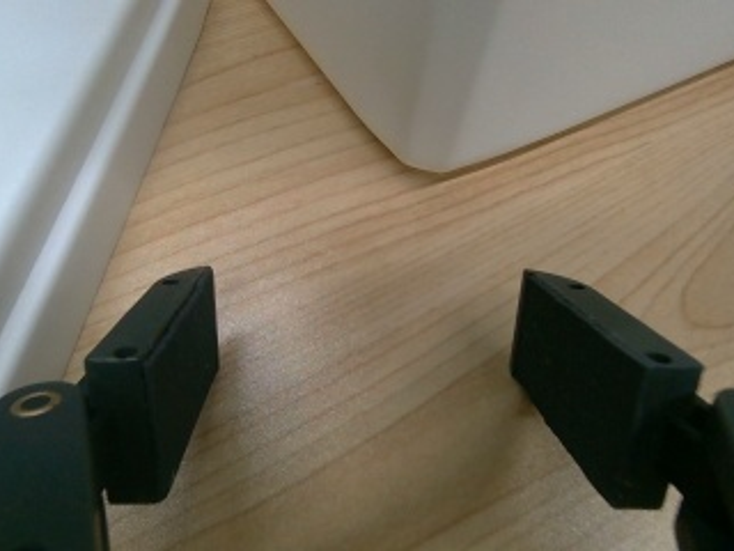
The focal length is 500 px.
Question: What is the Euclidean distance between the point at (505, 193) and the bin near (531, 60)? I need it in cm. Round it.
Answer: Approximately 4 cm.

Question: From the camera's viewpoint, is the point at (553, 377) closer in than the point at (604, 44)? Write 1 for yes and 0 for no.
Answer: 1

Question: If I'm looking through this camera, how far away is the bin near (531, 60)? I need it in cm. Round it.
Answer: I'd say 10 cm.

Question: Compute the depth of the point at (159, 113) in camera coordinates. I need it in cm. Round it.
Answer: Around 13 cm.

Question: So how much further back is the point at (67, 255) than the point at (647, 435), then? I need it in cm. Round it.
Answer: 3 cm, approximately.

